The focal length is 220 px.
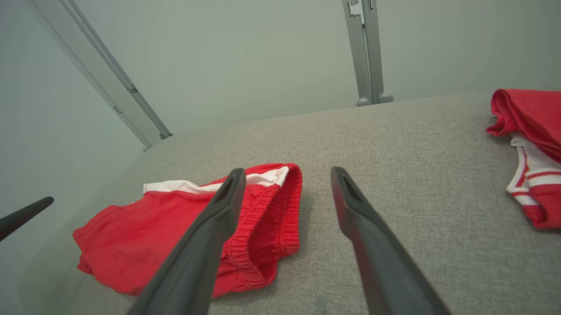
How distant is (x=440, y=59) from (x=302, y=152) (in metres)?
0.470

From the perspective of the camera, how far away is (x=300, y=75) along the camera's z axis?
654mm

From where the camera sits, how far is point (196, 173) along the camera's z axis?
36.9 centimetres

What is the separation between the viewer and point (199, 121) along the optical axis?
925 millimetres

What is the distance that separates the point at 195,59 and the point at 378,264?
0.821 m

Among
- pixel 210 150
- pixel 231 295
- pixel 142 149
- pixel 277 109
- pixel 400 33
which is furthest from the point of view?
pixel 142 149

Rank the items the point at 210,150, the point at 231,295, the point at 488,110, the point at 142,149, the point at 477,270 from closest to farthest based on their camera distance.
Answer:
the point at 477,270
the point at 231,295
the point at 488,110
the point at 210,150
the point at 142,149

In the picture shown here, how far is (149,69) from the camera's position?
2.708 feet

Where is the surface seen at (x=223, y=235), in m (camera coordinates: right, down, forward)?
(-0.021, 0.030, 0.080)

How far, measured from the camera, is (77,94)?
75.0 cm

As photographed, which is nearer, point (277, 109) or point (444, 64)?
point (444, 64)

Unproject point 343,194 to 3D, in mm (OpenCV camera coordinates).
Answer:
(26, 16, 88)

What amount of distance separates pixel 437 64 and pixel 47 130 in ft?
3.833

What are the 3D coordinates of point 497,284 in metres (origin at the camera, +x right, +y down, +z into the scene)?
(0.142, 0.084, 0.132)

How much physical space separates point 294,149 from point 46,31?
0.982 metres

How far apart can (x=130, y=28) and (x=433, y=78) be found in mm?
966

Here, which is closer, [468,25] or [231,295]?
[231,295]

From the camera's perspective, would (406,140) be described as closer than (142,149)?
Yes

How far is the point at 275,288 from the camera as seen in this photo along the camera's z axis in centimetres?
18.0

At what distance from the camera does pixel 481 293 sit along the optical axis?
0.435 ft

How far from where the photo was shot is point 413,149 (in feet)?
0.799

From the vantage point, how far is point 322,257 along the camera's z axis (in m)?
0.187

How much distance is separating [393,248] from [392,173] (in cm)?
18.3
